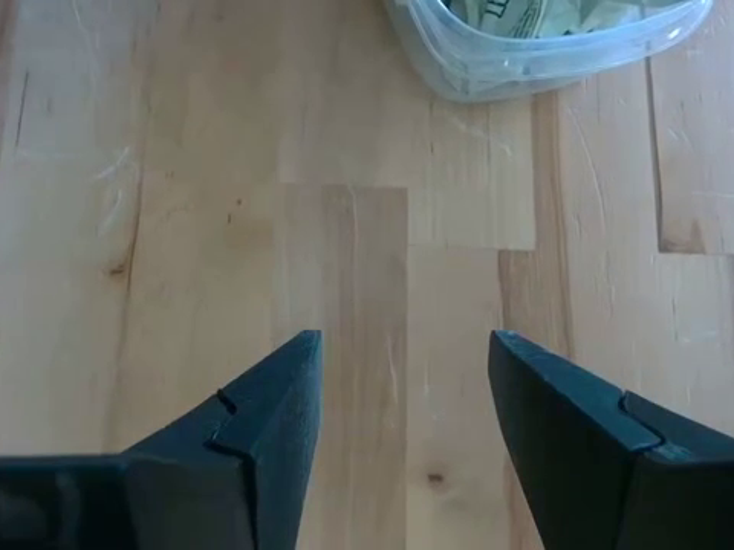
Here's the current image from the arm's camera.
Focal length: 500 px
[request] How far does the camera sit from the spot at (438, 240)?
[A] 3.2 inches
[B] 4.6 inches
[C] 2.3 inches
[D] 6.5 inches
[reply] D
[request] How far does the camera sit from the spot at (110, 411)?
[A] 6.0 inches
[B] 9.2 inches
[reply] A
[request] How far does the camera sit from the spot at (669, 207)?
[A] 6.8 inches
[B] 12.1 inches
[reply] A
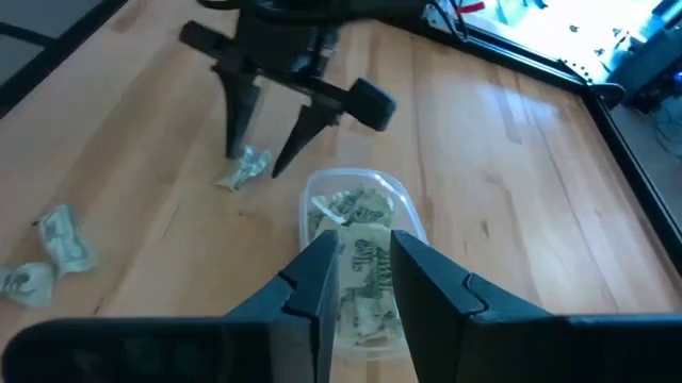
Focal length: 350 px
[request] How far does the camera sit from the spot at (447, 293)?
[A] 1.9 inches
[B] 2.7 inches
[reply] B
[request] How far does the camera sit from the spot at (383, 305)?
[A] 4.5 inches
[B] 9.2 inches
[C] 2.2 inches
[reply] B
[request] How far does the camera sit from the spot at (400, 279)?
[A] 3.8 inches
[B] 6.1 inches
[reply] A
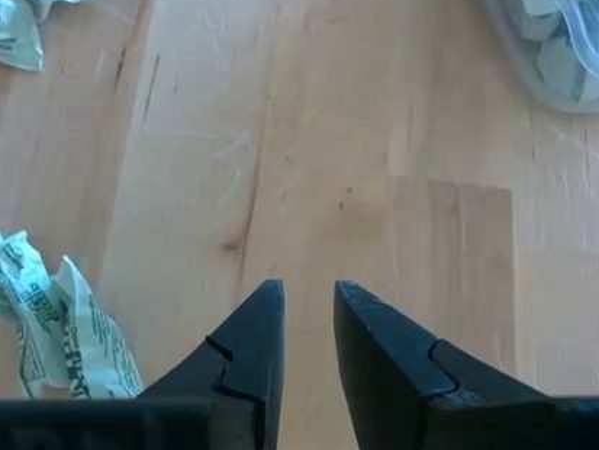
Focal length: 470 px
[request] How far does the camera sit from the spot at (112, 378)?
[A] 5.1 inches
[B] 2.8 inches
[C] 9.0 inches
[D] 1.6 inches
[reply] A
[request] How far does the camera sit from the spot at (96, 134)?
[A] 6.2 inches
[B] 12.9 inches
[C] 8.9 inches
[reply] A
[request] How far does the camera sit from the spot at (109, 25)?
[A] 3.1 inches
[B] 6.6 inches
[C] 4.5 inches
[D] 9.7 inches
[reply] B
